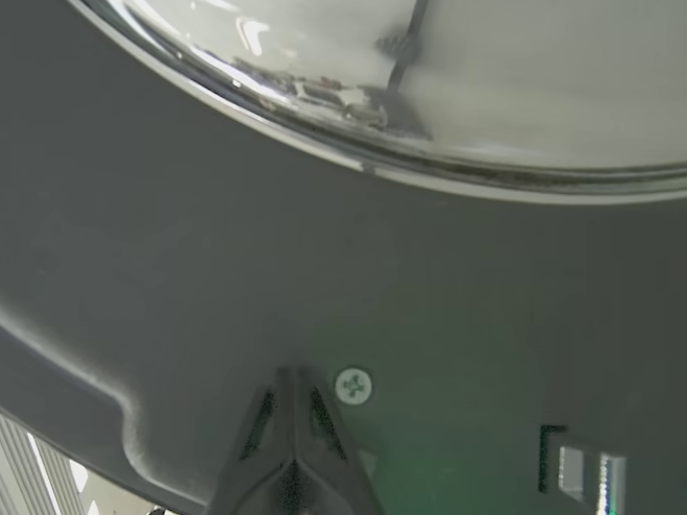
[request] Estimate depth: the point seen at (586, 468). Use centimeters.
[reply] 10.7 cm
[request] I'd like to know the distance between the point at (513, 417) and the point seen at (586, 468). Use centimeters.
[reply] 1.9 cm
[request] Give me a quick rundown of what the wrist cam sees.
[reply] A dark grey panel with a curved edge fills most of the view, with part of a shiny, round, chrome-rimmed glass or clear plastic piece at the top. A dark pointed gripper reaches in from the bottom beside a cross-head screw, and there's a small recess with a shiny metallic-looking part at the lower right.
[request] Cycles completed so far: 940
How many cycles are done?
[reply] 940 cycles
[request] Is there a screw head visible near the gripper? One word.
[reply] Yes
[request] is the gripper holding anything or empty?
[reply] Looks empty, tips together
